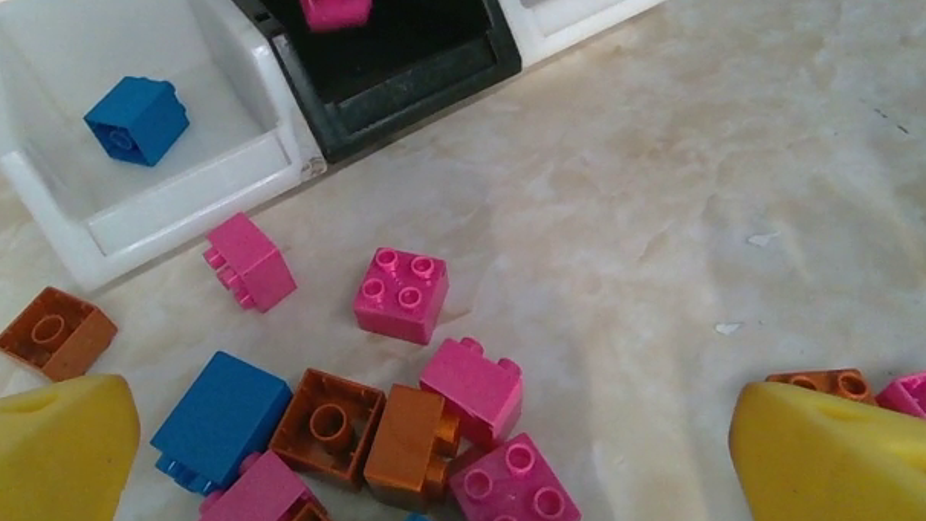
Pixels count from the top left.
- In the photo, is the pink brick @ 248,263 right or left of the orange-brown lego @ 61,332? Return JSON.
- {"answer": "right"}
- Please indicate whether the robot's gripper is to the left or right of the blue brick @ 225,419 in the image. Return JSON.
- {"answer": "right"}
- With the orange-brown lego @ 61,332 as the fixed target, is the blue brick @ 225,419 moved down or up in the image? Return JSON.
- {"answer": "up"}
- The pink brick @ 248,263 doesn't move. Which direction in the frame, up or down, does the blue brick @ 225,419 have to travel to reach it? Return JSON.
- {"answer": "up"}
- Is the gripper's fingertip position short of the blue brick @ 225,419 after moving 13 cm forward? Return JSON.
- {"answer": false}
